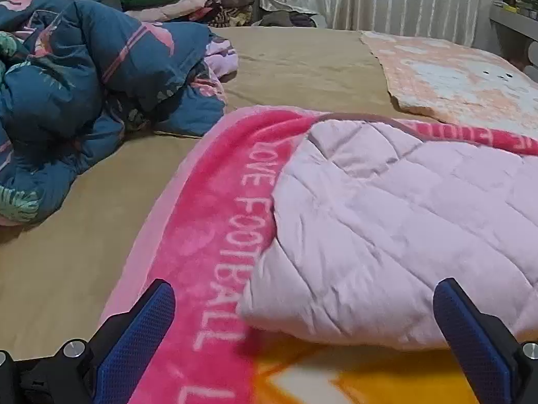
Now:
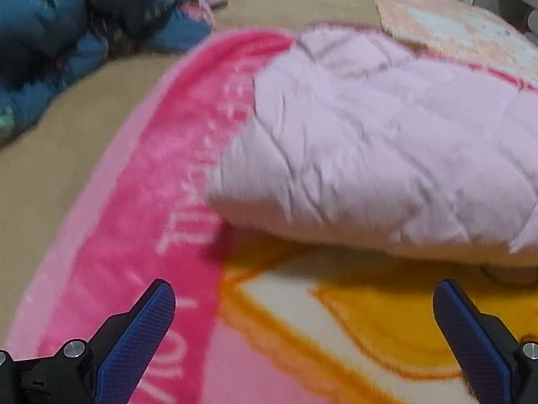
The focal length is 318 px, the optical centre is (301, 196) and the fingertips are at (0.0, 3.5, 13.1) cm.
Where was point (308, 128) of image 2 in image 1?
[325, 251]
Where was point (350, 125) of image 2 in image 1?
[362, 241]
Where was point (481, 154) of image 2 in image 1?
[480, 257]
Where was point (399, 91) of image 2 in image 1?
[406, 194]
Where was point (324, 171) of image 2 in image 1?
[341, 293]
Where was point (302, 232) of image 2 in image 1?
[323, 338]
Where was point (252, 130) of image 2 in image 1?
[276, 255]
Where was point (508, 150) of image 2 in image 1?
[506, 248]
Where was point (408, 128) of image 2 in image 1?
[415, 241]
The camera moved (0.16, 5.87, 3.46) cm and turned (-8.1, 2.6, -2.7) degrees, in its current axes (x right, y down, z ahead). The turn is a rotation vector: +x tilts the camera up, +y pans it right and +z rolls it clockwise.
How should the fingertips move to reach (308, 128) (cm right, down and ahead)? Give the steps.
Match in image 1: (325, 251)
Lens distortion: small
With the camera's turn undone = (325, 251) rotated by (8.1, -2.6, 2.7) degrees = (309, 206)
Shift in y = 206 − 128 = 78 px
Pixels from centre = 206 − 196 = 10 px
Depth = (focal length × move down − pixels from centre × move ahead) ÷ shift = (318 × 5.87 − 10 × 3.46) ÷ 78 = (1866.66 − 34.6) ÷ 78 = 1832.06 ÷ 78 = 23.5 cm
Right of the camera = (x − centre x) × depth ÷ focal length = (308 − 301) × 23.5 ÷ 318 = 0.5 cm
Down from the camera = (y − centre y) × depth ÷ focal length = (128 − 196) × 23.5 ÷ 318 = -5.0 cm
From the fingertips = (right, down, depth) − fingertips = (0.5, -5.0, 23.5) − (0.0, 3.5, 13.1) = (0.5, -8.5, 10.4) cm
Between the fingers? no
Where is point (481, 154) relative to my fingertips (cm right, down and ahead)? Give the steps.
Match in image 1: (480, 257)
Lens distortion: too large to triangulate
Depth by eye ≈ 22.0 cm
Right of the camera ≈ 14.1 cm
Down from the camera ≈ -3.3 cm
From the fingertips = (right, down, depth) − fingertips = (14.1, -3.3, 22.0) − (0.0, 3.5, 13.1) = (14.1, -6.8, 8.9) cm
Between the fingers? no
